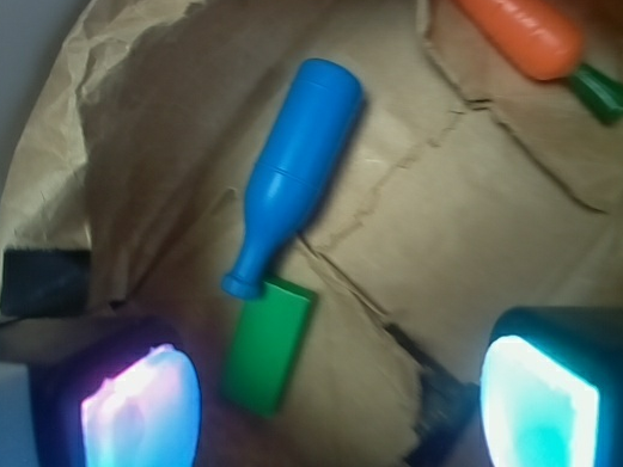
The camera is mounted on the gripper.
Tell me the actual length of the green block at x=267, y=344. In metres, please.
0.065 m
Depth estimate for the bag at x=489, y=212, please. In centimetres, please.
18.9 cm
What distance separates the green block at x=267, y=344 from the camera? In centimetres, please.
18.5 cm
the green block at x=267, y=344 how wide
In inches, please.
1.3 in
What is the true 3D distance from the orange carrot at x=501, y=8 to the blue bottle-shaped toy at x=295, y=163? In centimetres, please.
11.8 cm
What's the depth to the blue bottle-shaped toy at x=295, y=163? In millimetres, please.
173 mm
